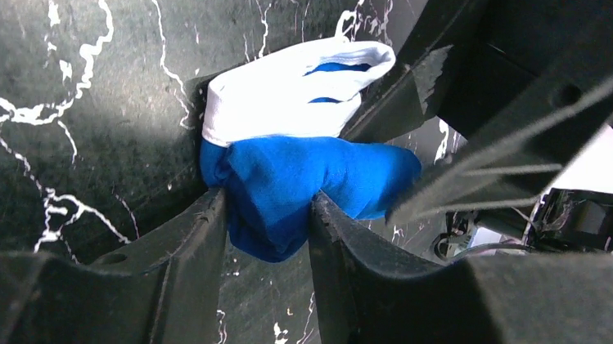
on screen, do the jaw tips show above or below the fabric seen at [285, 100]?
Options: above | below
below
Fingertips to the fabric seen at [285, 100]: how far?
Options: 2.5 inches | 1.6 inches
1.6 inches
